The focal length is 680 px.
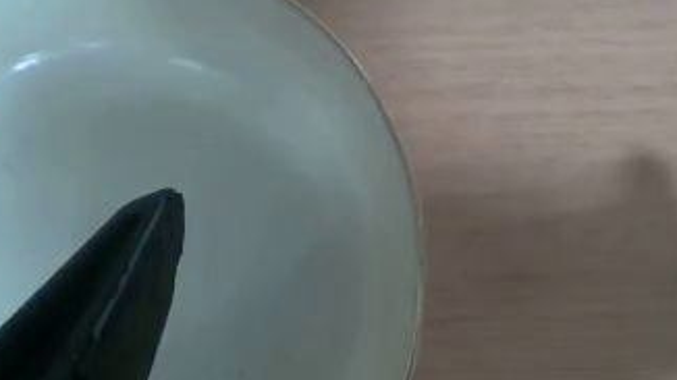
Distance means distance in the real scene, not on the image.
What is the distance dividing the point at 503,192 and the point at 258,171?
2.31 inches

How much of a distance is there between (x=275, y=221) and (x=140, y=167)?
3.8cm

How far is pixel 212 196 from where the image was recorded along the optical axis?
0.554 feet

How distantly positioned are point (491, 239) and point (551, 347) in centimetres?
2.7

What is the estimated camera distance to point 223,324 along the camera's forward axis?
161 mm

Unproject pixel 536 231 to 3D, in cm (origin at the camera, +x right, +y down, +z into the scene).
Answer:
(4.5, 0.9, 14.9)

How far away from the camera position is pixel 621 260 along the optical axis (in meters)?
0.144

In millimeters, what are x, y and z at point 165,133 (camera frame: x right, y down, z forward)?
(-42, -14, 174)

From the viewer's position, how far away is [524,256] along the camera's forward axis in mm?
148

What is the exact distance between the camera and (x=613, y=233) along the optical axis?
14.5 centimetres

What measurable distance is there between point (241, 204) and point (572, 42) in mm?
87

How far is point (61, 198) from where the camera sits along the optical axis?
17.7 cm

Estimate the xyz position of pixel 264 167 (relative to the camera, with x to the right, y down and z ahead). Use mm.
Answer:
(-17, -5, 167)

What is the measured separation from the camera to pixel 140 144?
0.575 ft

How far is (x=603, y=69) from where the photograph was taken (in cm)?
15.4

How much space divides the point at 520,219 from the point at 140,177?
0.093 metres

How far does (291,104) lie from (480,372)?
0.076 meters

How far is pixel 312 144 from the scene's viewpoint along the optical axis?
0.162m
